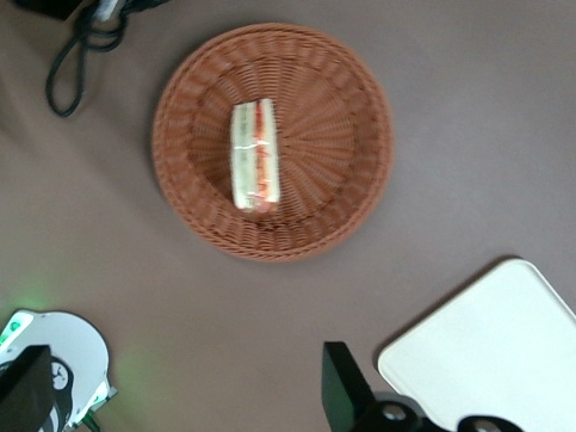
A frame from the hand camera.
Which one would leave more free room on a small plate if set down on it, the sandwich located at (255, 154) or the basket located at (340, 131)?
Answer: The sandwich
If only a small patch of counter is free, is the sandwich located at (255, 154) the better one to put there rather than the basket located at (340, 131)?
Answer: Yes
